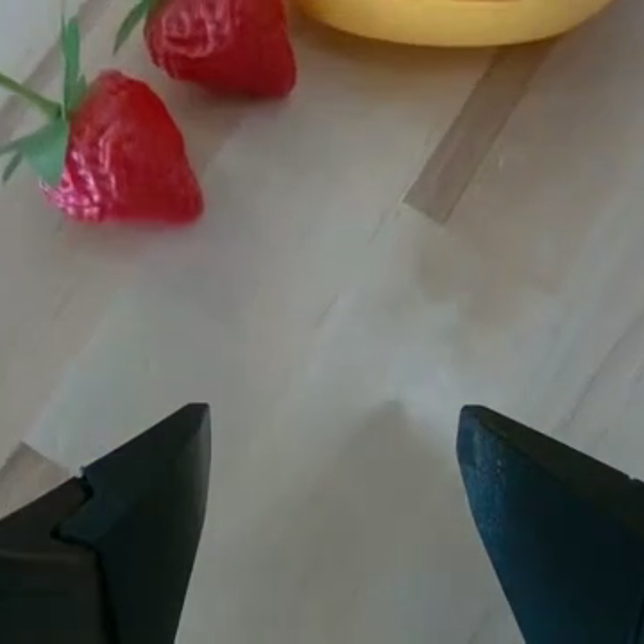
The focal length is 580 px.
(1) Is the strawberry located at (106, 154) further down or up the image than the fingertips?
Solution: up
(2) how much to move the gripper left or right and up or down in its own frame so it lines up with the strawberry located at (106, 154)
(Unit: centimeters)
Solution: 4.4 centimeters left, 4.9 centimeters up
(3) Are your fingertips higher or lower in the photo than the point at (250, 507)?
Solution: higher
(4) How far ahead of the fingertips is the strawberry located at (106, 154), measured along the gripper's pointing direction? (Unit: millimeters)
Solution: 19 millimeters
